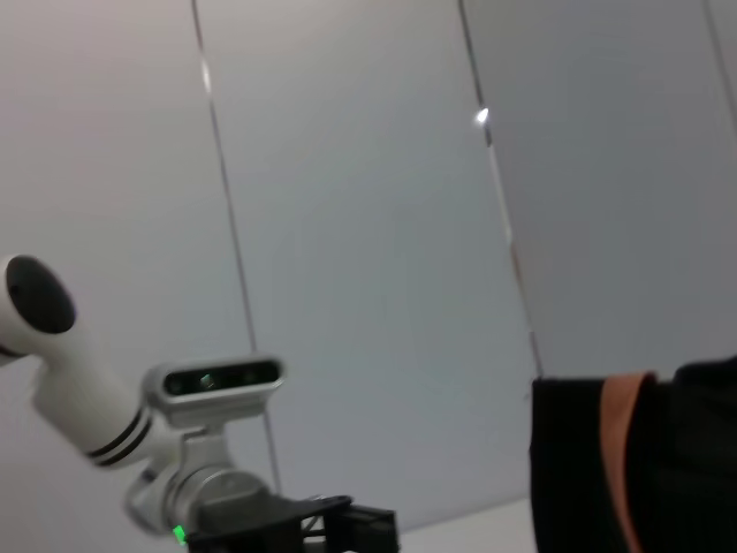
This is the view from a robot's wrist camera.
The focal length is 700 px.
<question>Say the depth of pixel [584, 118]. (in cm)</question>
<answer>90.6</answer>
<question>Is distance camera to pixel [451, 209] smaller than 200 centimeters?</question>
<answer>Yes</answer>
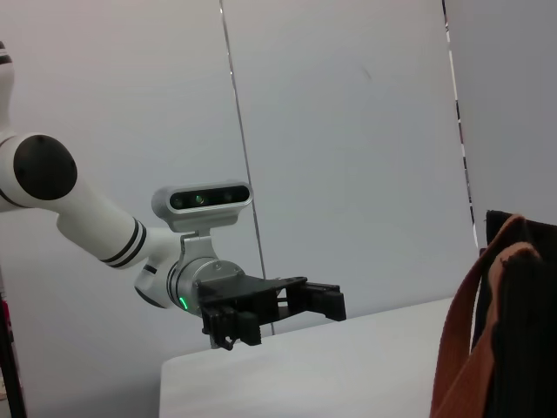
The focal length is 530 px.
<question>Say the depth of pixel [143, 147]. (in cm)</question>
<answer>86.5</answer>
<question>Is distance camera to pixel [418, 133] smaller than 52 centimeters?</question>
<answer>No</answer>
